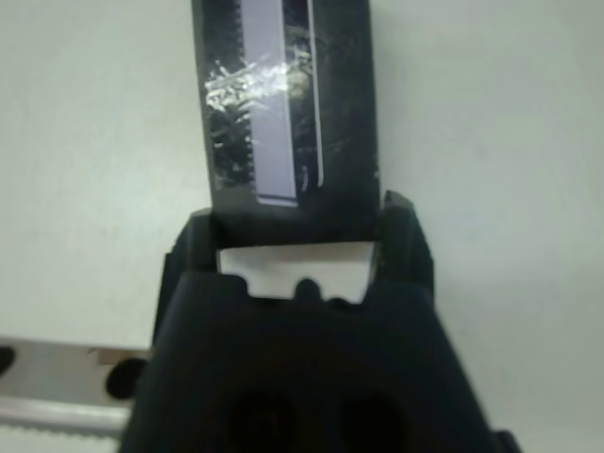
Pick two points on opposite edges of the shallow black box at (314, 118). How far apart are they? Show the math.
Real size ≈ 5.9 cm
Opposite edges: (204, 124), (374, 115)
Size in the image = sqrt((374 - 204)^2 + (124 - 115)^2) = 170 px
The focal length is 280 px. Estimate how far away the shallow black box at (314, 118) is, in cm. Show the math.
Distance from the camera = focal length * real size / size in the image = 280 * 5.9 / 170 = 9.7 cm
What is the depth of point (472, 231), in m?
0.12
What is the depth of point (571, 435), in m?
0.10
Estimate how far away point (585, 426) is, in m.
0.10
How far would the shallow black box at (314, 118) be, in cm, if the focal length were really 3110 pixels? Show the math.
Distance from the camera = focal length * real size / size in the image = 3110 * 5.9 / 170 = 107.9 cm
